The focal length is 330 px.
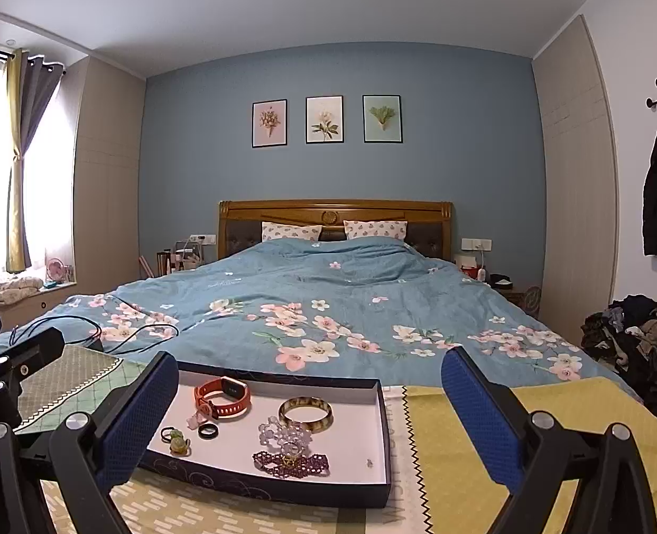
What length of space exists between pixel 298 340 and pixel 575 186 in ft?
7.188

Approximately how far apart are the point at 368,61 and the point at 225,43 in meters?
1.201

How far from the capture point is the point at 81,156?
6.220 feet

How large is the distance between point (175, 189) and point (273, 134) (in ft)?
3.316

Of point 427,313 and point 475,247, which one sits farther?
point 475,247

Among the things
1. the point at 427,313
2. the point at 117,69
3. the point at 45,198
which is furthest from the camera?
the point at 117,69

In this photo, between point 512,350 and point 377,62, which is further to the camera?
point 377,62

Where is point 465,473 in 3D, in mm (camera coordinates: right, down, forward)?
(133, 194, 243)

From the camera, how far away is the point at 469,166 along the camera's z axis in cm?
225.9

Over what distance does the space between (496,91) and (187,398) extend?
2856mm

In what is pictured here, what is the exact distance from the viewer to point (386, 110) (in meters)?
2.291

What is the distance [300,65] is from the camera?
7.627 feet

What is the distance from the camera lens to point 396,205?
7.573ft

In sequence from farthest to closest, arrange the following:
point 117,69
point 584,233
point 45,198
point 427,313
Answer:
1. point 117,69
2. point 45,198
3. point 584,233
4. point 427,313

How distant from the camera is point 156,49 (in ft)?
6.553

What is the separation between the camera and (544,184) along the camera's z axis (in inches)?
85.60

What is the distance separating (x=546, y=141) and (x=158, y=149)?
3416mm

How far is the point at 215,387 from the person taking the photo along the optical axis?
0.384 meters

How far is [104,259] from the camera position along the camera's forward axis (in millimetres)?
2286

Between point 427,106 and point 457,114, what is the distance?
0.805 feet

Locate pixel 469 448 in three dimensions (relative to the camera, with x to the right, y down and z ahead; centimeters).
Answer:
(15.0, 18.9, 27.9)

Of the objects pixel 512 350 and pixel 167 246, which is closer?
pixel 512 350

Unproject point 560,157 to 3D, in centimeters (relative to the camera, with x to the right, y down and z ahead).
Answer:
(177.1, -81.5, 189.9)
